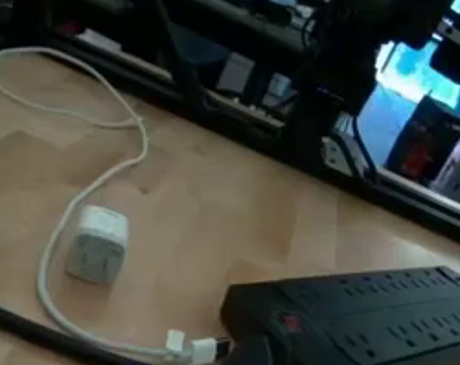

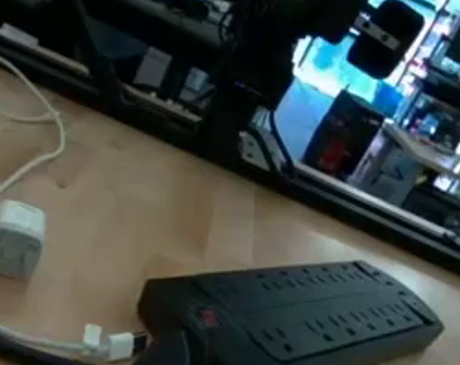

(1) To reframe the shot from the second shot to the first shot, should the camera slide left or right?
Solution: left
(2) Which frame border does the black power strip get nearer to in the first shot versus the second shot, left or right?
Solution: right
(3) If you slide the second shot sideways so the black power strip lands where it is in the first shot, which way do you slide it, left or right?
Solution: right
